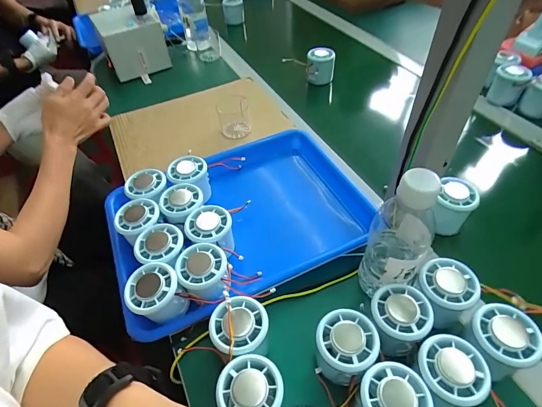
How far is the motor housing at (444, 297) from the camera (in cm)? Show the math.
Edges: (434, 258), (459, 322)
Real size ≈ 7.3 cm
Apparent size = √((459 - 434)² + (322 - 258)²) = 69 px
Focal length ≈ 340 px
Depth = focal length × real size / apparent size = 340 × 7.3 / 69 = 36.0 cm
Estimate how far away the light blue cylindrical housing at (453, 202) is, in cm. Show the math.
Edges: (453, 176), (453, 235)
Real size ≈ 7.7 cm
Apparent size = 235 - 176 = 59 px
Depth = focal length × real size / apparent size = 340 × 7.7 / 59 = 44.4 cm
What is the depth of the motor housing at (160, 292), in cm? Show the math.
Edges: (141, 266), (167, 321)
Real size ≈ 6.8 cm
Apparent size = √((167 - 141)² + (321 - 266)²) = 61 px
Depth = focal length × real size / apparent size = 340 × 6.8 / 61 = 37.9 cm
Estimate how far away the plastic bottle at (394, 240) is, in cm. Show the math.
Edges: (408, 170), (372, 295)
Real size ≈ 13.4 cm
Apparent size = √((408 - 372)² + (295 - 170)²) = 130 px
Depth = focal length × real size / apparent size = 340 × 13.4 / 130 = 35.0 cm
